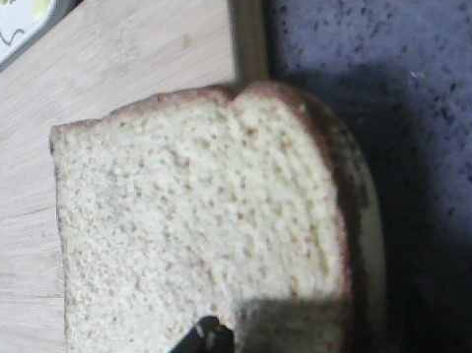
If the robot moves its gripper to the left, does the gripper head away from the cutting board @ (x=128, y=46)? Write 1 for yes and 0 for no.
0
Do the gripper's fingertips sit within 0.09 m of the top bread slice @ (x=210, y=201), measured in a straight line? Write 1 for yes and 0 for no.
1
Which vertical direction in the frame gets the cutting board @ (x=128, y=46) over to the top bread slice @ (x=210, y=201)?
down
